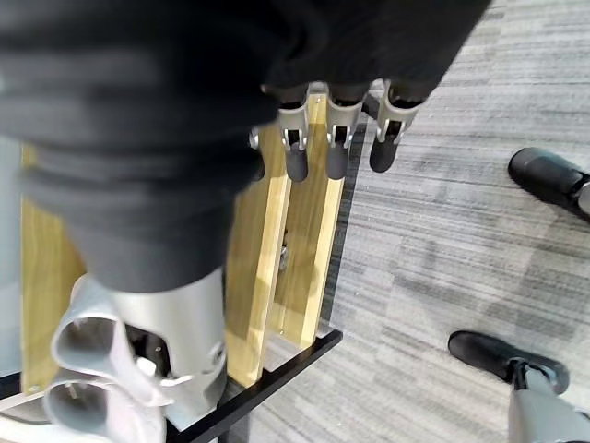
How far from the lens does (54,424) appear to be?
1.208ft

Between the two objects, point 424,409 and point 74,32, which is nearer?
point 74,32

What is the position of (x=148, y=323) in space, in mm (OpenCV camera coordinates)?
(-32, 21, 69)

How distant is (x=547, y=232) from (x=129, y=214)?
25.72 inches

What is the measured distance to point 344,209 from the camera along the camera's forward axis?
2.334 feet

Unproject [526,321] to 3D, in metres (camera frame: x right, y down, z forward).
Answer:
(0.435, 0.154, 0.512)

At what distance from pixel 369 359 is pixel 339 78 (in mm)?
722

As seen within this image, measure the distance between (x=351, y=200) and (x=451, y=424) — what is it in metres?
0.51

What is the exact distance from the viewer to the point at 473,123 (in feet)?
1.80

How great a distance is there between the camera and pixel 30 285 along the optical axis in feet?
1.27

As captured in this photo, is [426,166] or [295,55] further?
[426,166]

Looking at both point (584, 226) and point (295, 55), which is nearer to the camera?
point (295, 55)

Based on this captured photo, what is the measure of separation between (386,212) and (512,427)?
1.373 feet

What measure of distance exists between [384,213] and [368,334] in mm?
285

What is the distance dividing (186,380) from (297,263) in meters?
0.57

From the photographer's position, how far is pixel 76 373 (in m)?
0.36

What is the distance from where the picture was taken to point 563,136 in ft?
1.56

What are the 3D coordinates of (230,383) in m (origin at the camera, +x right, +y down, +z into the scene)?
(-0.085, 0.250, 0.487)

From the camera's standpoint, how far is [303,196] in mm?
634

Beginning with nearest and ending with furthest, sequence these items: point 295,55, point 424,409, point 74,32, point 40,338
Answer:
1. point 74,32
2. point 295,55
3. point 40,338
4. point 424,409

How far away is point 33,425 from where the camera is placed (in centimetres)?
36.4

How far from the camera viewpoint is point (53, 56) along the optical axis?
0.04 meters

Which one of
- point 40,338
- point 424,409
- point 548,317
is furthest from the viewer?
point 424,409
